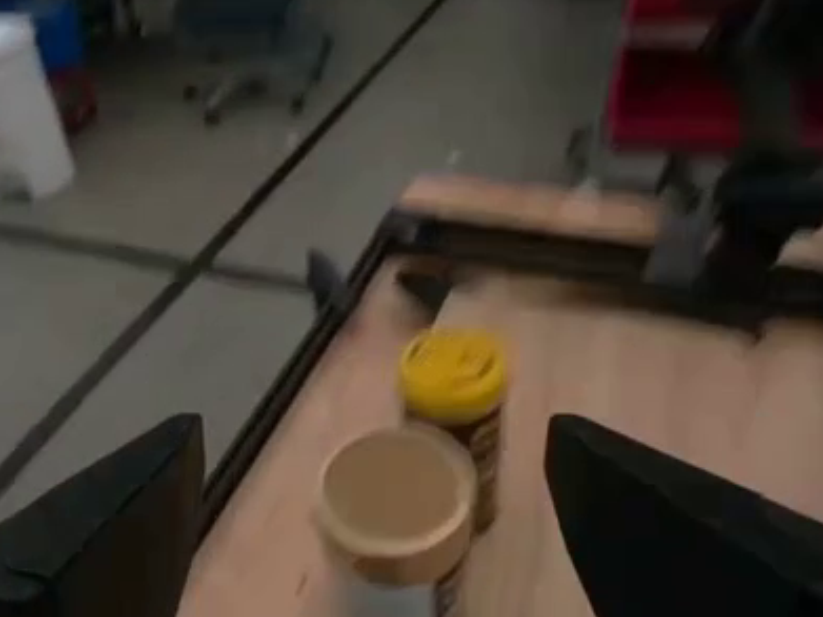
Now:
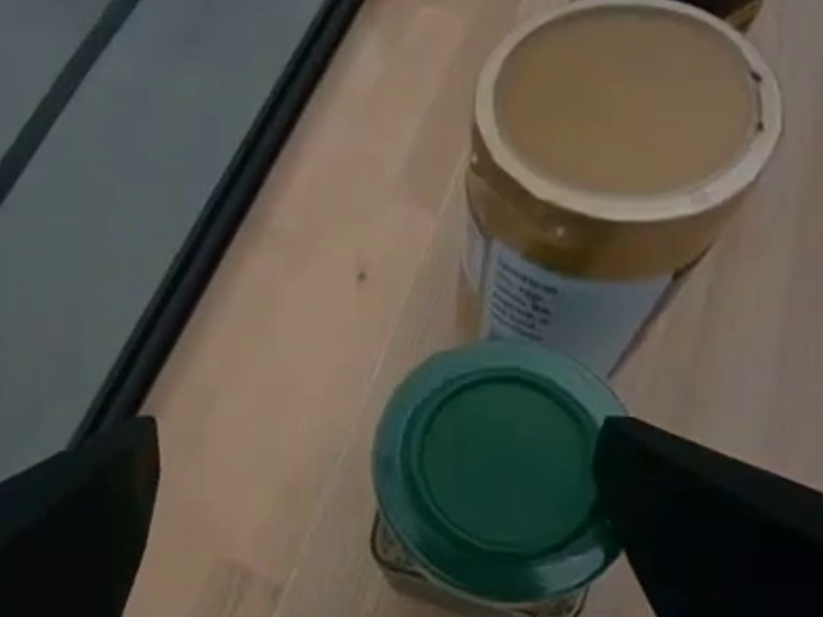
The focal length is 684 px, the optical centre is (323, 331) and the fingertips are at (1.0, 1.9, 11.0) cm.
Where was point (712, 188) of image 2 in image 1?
[432, 535]
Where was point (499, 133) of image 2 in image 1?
[328, 504]
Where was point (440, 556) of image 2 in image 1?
out of view
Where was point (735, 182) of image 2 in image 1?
[443, 532]
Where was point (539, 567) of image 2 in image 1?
out of view
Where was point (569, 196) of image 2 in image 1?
[362, 541]
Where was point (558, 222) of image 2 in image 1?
[358, 555]
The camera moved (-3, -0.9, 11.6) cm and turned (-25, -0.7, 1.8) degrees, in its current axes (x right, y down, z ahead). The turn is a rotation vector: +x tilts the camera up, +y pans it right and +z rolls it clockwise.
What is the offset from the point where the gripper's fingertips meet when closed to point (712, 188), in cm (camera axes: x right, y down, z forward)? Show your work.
Match in image 1: (432, 535)
Lens distortion: small
With the camera's turn undone = (432, 535) rotated by (25, 0.7, -1.8) degrees = (439, 227)
Parallax in x = 439 - 712 = -273 px
Pixels from centre = 439 - 323 = 116 px
Depth = (focal length * move right - pixels from centre * move ahead) / parallax = (684 * (-3) - 116 * 11.6) / (-273) = (-2052 - 1345.6) / (-273) = -3397.6 / (-273) = 12.4 cm
Right of the camera = (x - centre x) * depth / focal length = (712 - 323) * 12.4 / 684 = 7.1 cm
Down from the camera = (y - centre y) * depth / focal length = (188 - 331) * 12.4 / 684 = -2.6 cm
From the fingertips = (right, down, depth) - fingertips = (7.1, -2.6, 12.4) - (1.0, 1.9, 11.0) = (6.1, -4.5, 1.4) cm
Between the fingers? no
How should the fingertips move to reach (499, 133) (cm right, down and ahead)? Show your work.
Match in image 1: (328, 504)
Lens distortion: small
With the camera's turn undone = (328, 504) rotated by (25, 0.7, -1.8) degrees = (337, 200)
Parallax in x = 337 - 499 = -162 px
Pixels from centre = 337 - 323 = 14 px
Depth = (focal length * move right - pixels from centre * move ahead) / parallax = (684 * (-3) - 14 * 11.6) / (-162) = (-2052 - 162.4) / (-162) = -2214.4 / (-162) = 13.7 cm
Right of the camera = (x - centre x) * depth / focal length = (499 - 323) * 13.7 / 684 = 3.5 cm
Down from the camera = (y - centre y) * depth / focal length = (133 - 331) * 13.7 / 684 = -4.0 cm
From the fingertips = (right, down, depth) - fingertips = (3.5, -4.0, 13.7) - (1.0, 1.9, 11.0) = (2.5, -5.9, 2.7) cm
Between the fingers? no
